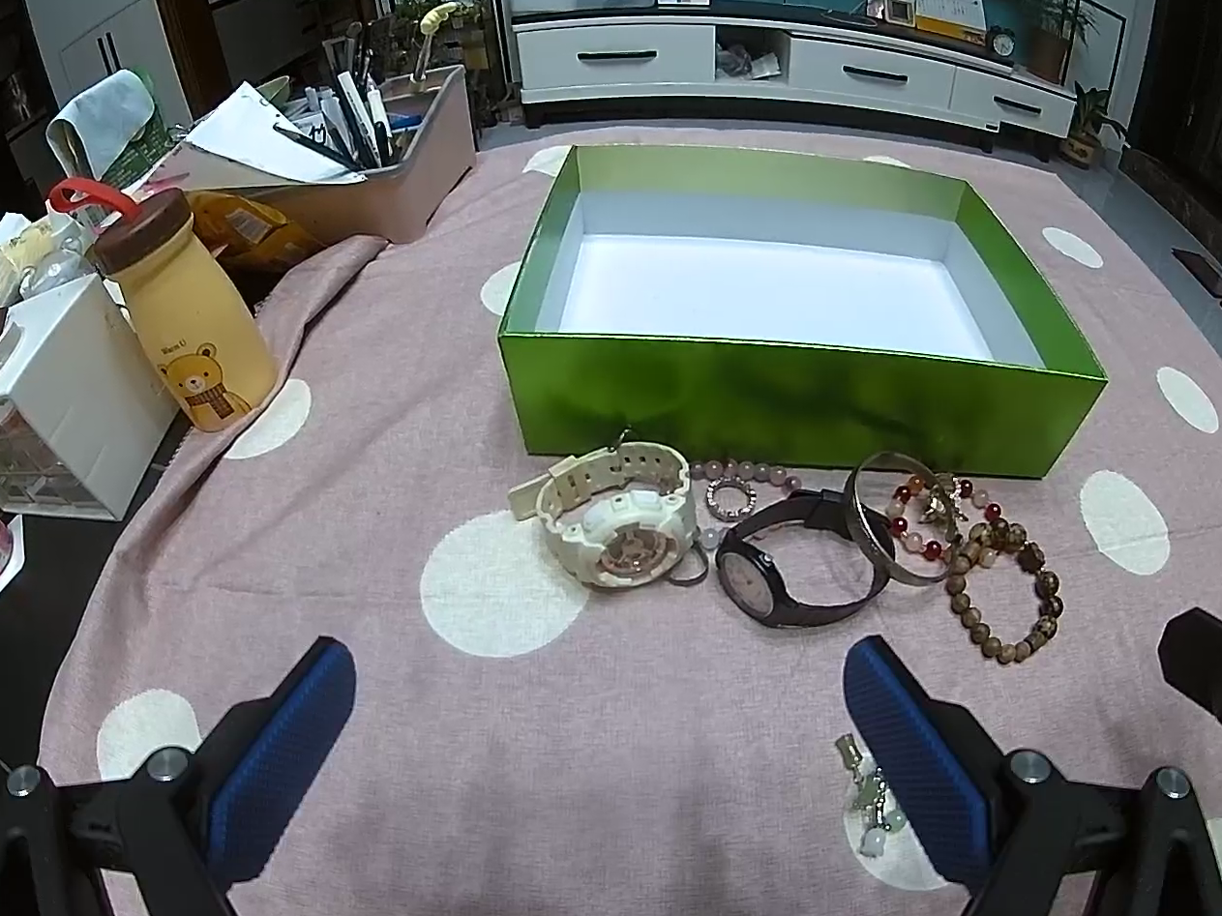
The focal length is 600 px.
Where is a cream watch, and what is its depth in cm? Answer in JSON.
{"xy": [632, 535], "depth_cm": 21.6}
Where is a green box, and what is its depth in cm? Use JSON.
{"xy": [706, 300], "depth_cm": 34.8}
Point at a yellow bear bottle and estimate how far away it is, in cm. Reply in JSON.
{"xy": [196, 330], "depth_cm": 26.8}
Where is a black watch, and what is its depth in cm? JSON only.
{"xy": [744, 571], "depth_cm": 21.6}
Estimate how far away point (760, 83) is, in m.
1.541
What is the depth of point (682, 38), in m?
1.428
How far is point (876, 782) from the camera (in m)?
0.178
